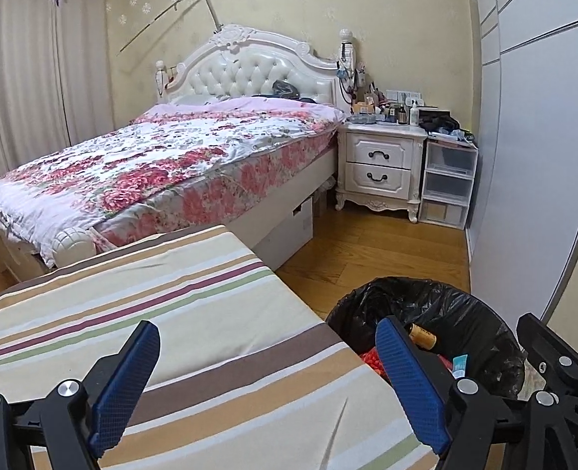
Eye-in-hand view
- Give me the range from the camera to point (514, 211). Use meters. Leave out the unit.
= 0.793
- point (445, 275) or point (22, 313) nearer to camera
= point (22, 313)
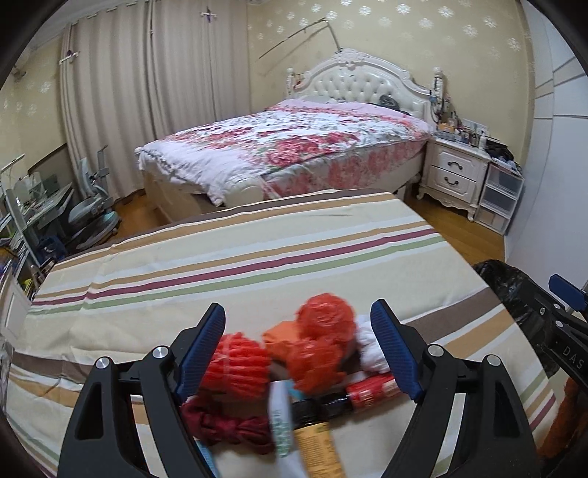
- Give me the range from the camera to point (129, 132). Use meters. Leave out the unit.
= 1.760
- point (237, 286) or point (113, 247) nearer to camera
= point (237, 286)
